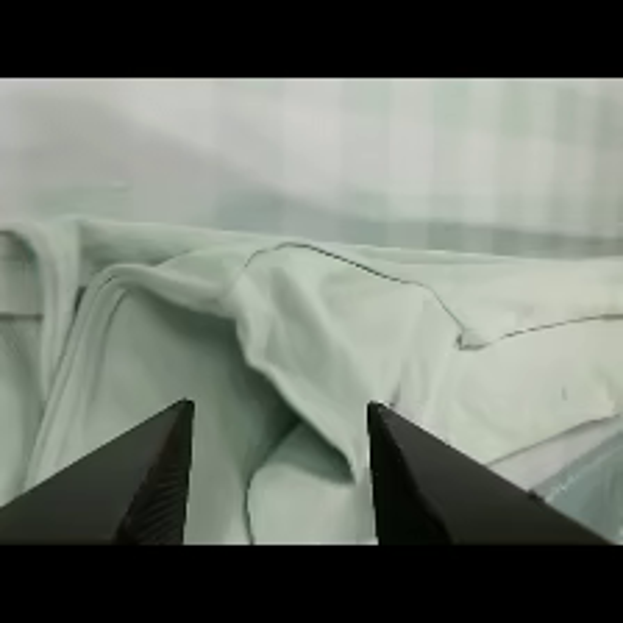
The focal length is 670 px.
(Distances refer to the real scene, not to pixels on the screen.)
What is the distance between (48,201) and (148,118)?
0.049 meters

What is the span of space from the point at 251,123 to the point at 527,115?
245mm

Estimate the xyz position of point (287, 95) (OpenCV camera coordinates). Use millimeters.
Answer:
(-1, -98, 289)

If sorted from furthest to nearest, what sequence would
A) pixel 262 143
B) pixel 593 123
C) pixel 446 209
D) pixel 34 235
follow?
pixel 593 123 → pixel 446 209 → pixel 262 143 → pixel 34 235

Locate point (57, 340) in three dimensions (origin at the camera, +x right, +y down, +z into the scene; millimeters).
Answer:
(-80, 6, 228)

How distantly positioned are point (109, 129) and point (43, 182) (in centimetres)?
3.1

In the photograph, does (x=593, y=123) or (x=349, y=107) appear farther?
(x=593, y=123)

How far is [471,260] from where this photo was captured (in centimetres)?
41.7

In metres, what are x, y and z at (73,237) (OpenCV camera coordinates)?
(-0.073, -0.029, 0.226)

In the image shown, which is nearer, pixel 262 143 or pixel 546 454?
pixel 262 143

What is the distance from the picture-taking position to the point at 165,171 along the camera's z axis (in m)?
0.252

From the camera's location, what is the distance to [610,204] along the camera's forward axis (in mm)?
571

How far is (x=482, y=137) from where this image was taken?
407mm

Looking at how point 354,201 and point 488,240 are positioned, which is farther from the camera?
point 488,240

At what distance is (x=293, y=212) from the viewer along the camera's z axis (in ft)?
0.997

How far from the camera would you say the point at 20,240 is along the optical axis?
0.217 m

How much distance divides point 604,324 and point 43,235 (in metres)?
0.482

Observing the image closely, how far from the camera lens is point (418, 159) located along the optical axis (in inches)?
14.34

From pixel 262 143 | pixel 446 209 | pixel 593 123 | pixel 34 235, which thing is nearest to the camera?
pixel 34 235

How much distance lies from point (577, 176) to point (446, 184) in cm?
18.5

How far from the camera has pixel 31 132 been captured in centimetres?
21.7

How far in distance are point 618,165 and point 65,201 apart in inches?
19.84

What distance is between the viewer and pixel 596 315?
1.780ft
